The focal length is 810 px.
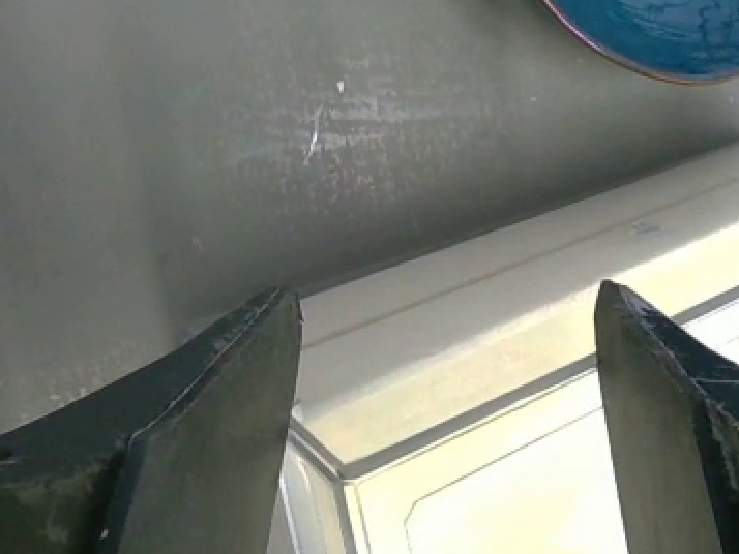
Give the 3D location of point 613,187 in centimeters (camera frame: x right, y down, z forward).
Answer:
(8.5, -3.1, 27.5)

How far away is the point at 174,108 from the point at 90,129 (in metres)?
0.021

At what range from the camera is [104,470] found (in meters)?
0.073

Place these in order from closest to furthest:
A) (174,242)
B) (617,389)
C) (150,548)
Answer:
(150,548)
(617,389)
(174,242)

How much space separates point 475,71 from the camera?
0.794 ft

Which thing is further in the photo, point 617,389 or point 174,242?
point 174,242

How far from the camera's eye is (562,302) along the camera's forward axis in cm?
20.3

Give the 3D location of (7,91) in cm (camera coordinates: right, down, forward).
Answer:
(-8.3, -4.3, 18.9)

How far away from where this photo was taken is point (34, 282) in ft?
0.656

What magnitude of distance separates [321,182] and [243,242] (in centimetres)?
2.7

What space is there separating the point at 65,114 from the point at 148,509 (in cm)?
13.9

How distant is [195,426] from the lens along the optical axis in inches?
3.74

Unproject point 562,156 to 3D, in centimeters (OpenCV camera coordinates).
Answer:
(6.4, -4.0, 26.3)

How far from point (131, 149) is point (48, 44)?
31mm

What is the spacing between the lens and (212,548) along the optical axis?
10.2cm

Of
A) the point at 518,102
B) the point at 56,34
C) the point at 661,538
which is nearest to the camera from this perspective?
the point at 661,538

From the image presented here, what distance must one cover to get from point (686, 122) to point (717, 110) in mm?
17

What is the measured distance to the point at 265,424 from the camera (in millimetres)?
128

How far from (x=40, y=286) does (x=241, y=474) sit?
108mm

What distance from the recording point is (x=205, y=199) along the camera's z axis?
21.4cm

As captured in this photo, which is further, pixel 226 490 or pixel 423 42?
pixel 423 42

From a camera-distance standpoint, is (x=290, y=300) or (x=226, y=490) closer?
(x=226, y=490)

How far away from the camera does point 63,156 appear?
19.7 centimetres
